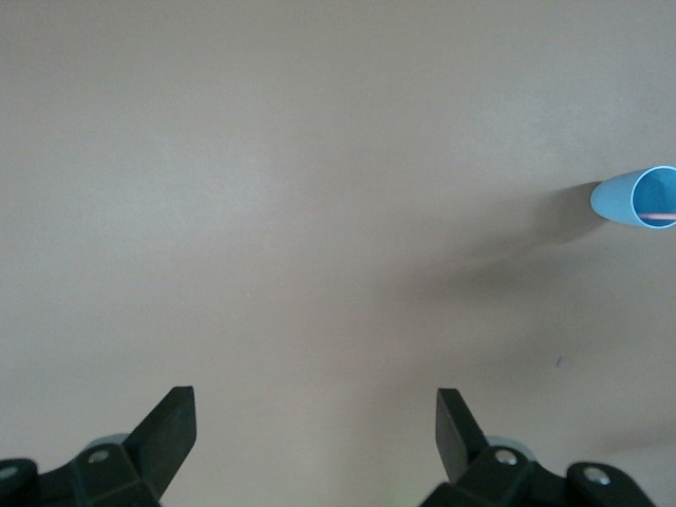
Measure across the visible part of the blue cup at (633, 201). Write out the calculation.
True span ~ 6.6 cm
Edge pixels: (633, 172), (633, 224)
Span in pixels = 224 - 172 = 52 px
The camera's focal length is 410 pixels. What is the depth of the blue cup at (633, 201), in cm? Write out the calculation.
Depth = focal length * true span / span in pixels = 410 * 6.6 / 52 = 52.0 cm
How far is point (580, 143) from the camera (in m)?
0.599
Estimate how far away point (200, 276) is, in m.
0.619
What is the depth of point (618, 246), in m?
0.617
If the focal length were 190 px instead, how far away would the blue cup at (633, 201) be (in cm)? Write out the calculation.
Depth = focal length * true span / span in pixels = 190 * 6.6 / 52 = 24.1 cm
